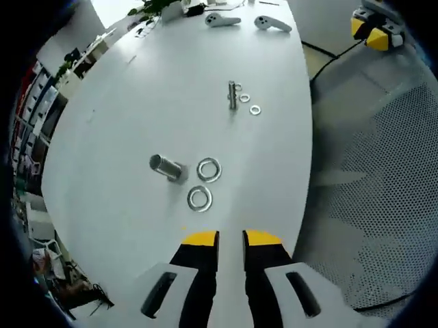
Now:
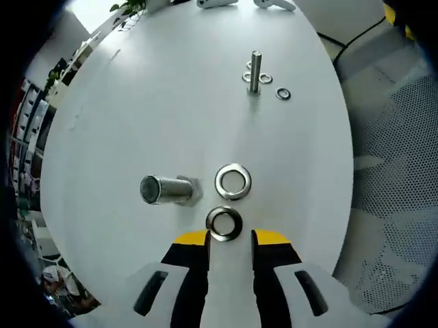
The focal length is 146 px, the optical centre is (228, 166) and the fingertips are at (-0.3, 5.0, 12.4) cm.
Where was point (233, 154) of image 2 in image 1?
[212, 151]
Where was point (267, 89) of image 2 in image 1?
[245, 106]
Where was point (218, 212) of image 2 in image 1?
[196, 191]
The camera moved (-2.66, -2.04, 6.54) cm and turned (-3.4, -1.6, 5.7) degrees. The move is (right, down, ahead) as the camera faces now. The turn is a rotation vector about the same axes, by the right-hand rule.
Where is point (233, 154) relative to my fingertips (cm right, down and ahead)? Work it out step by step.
Same point in image 1: (212, 151)
Lens distortion: small
With the camera's turn undone = (212, 151) rotated by (3.4, 1.6, -5.7) degrees = (214, 144)
Parallax in x = 214 − 233 = -19 px
Pixels from centre = 214 − 228 = -14 px
Depth = (focal length × move right − pixels from centre × move ahead) ÷ parallax = (146 × (-2.66) − (-14) × 6.54) ÷ (-19) = (-388.36 − (-91.56)) ÷ (-19) = -296.8 ÷ (-19) = 15.6 cm
Right of the camera = (x − centre x) × depth ÷ focal length = (233 − 228) × 15.6 ÷ 146 = 0.5 cm
Down from the camera = (y − centre y) × depth ÷ focal length = (154 − 166) × 15.6 ÷ 146 = -1.3 cm
From the fingertips = (right, down, depth) − fingertips = (0.5, -1.3, 15.6) − (-0.3, 5.0, 12.4) = (0.8, -6.3, 3.2) cm
Between the fingers? no
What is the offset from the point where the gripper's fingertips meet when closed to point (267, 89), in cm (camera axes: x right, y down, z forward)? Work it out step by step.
Same point in image 1: (245, 106)
Lens distortion: too large to triangulate
Depth ≈ 16.4 cm
Right of the camera ≈ 5.1 cm
Down from the camera ≈ -10.1 cm
From the fingertips = (right, down, depth) − fingertips = (5.1, -10.1, 16.4) − (-0.3, 5.0, 12.4) = (5.4, -15.1, 4.0) cm
Between the fingers? no
